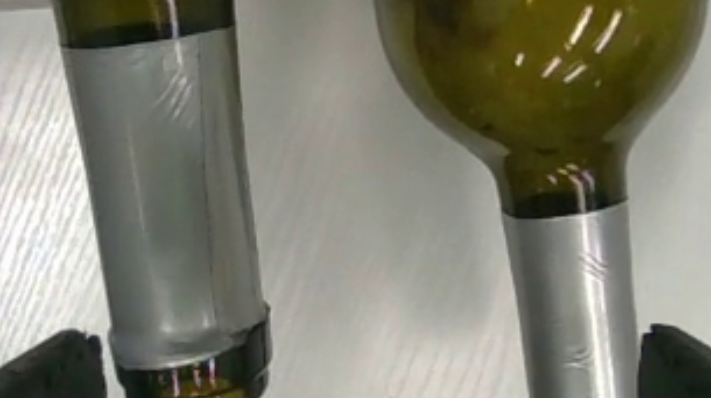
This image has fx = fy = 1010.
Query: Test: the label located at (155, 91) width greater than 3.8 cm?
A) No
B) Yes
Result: A)
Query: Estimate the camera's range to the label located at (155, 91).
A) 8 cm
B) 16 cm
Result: B)
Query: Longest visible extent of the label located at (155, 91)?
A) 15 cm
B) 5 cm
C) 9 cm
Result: B)
